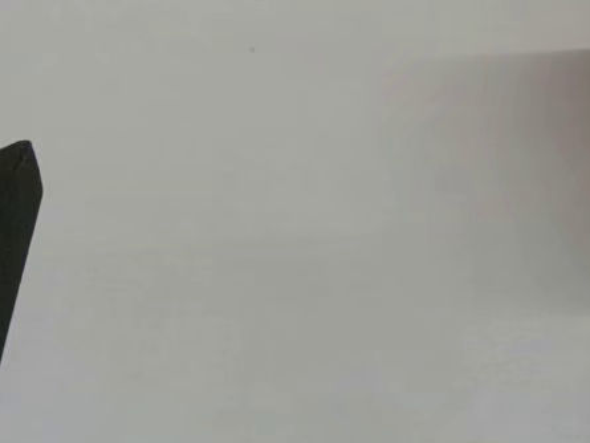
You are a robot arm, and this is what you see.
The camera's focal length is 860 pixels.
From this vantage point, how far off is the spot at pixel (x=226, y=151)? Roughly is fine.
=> Around 462 millimetres
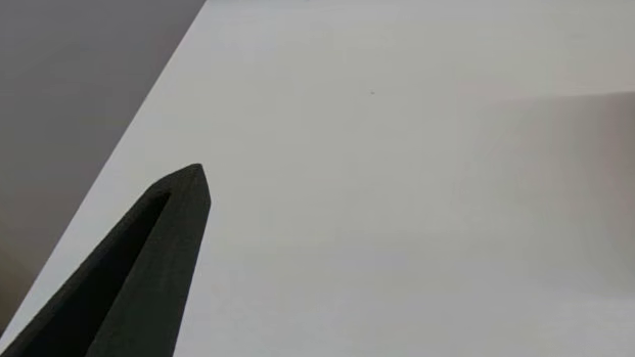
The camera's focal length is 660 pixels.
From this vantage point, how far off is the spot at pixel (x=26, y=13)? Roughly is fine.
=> Around 833 millimetres
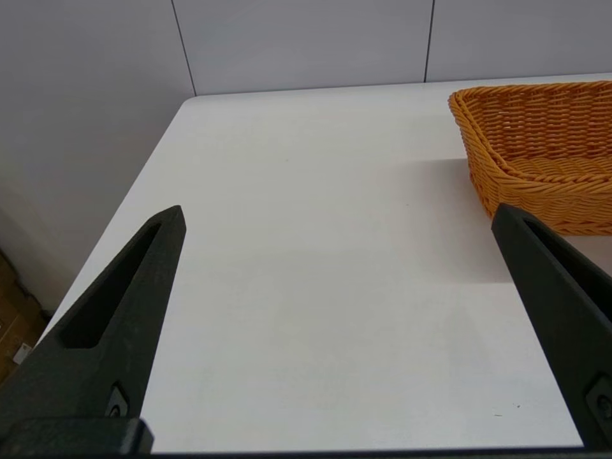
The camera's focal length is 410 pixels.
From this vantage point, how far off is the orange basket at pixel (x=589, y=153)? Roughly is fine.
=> Around 481 millimetres
